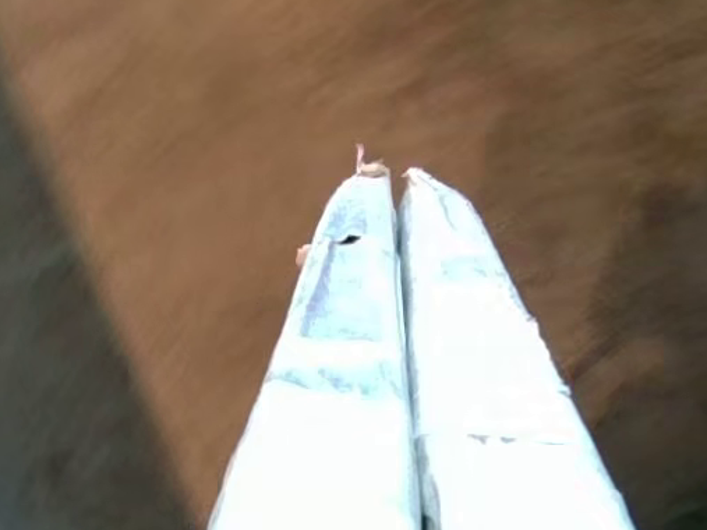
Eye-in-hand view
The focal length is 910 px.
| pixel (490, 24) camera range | 20.4 inches |
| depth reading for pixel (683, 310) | 21.5 inches |
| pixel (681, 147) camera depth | 20.9 inches |
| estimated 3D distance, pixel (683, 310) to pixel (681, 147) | 3.8 inches |
